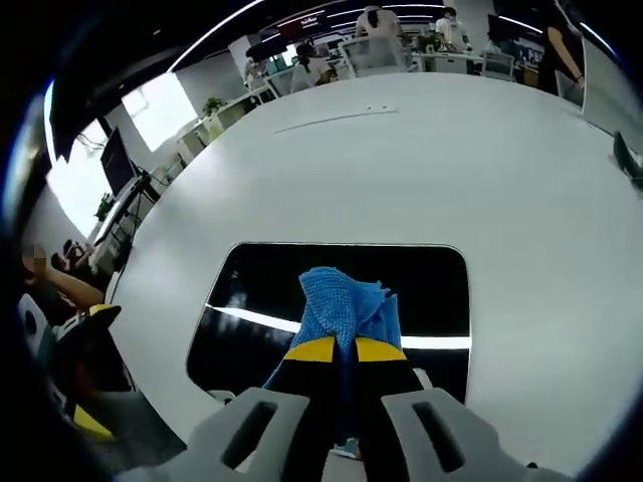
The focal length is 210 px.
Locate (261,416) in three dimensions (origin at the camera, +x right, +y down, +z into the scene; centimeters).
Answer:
(-2.3, 5.6, 4.9)

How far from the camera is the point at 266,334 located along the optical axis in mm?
149

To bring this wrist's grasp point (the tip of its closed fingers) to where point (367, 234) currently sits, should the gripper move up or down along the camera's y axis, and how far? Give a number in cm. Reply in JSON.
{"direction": "up", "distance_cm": 6.4}

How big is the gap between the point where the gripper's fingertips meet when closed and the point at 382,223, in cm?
10.1

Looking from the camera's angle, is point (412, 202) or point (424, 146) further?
point (424, 146)

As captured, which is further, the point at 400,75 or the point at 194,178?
the point at 400,75

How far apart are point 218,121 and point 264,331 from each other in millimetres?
4014

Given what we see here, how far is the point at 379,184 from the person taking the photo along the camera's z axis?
0.735ft

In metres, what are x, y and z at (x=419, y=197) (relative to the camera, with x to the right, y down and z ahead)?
(0.087, -0.047, 0.195)

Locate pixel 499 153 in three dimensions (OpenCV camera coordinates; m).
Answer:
(0.233, -0.127, 0.205)

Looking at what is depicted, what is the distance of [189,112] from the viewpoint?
10.555 feet

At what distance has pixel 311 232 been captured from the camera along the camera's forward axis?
8.12 inches

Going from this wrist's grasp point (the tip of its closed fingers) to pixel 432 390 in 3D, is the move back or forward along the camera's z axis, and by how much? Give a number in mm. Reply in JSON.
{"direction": "back", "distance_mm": 70}

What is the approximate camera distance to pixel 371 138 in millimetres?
302

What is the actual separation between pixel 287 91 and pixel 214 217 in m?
2.026

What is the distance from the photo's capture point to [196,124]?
3212mm

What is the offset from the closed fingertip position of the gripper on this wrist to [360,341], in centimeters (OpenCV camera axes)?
(0.3, -0.6, -2.9)

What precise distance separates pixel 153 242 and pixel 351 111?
534 mm

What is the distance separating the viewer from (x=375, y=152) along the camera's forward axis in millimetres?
270

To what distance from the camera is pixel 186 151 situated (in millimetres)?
3346

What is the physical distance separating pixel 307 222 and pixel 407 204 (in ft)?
0.335

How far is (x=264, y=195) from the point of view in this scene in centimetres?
28.0

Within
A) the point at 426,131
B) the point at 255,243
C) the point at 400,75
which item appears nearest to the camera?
the point at 255,243

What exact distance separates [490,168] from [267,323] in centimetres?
29.2

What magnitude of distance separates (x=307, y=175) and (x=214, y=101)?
4.488 meters

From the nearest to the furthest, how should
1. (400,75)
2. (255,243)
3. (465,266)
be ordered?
1. (465,266)
2. (255,243)
3. (400,75)

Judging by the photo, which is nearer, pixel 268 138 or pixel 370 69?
pixel 268 138
